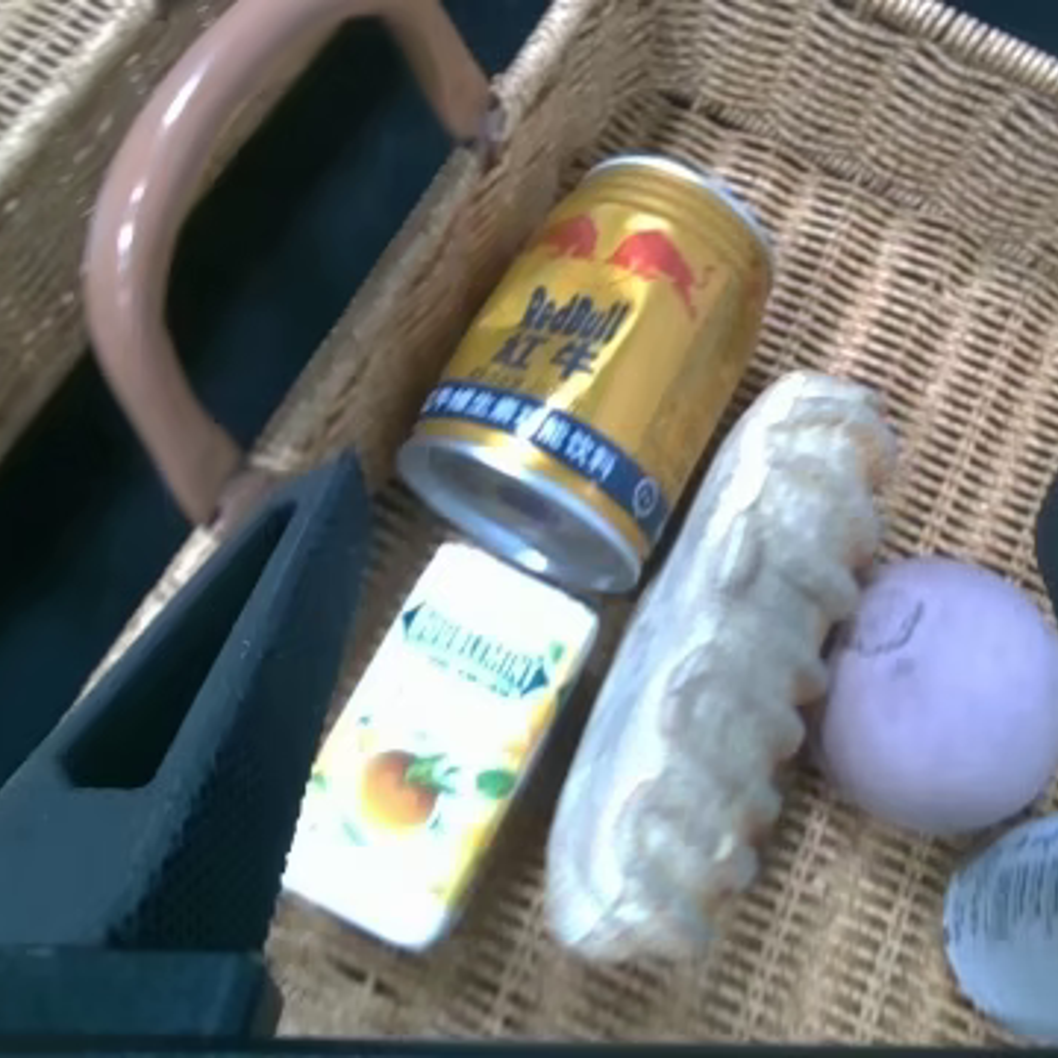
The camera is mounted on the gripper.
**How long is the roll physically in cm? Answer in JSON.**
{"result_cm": 13.2}

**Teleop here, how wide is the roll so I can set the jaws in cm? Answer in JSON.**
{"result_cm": 4.3}

